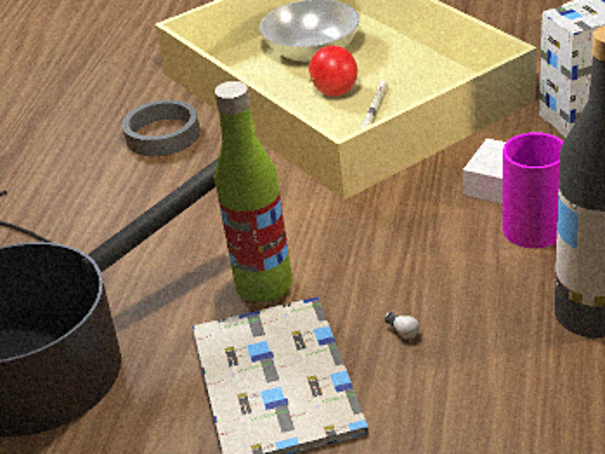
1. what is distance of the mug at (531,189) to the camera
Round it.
Roughly 116 cm
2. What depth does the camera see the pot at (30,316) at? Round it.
Roughly 119 cm
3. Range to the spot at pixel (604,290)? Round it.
Roughly 105 cm
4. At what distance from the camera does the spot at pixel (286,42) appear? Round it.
Roughly 160 cm
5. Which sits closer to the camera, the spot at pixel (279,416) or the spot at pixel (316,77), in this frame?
The spot at pixel (279,416)
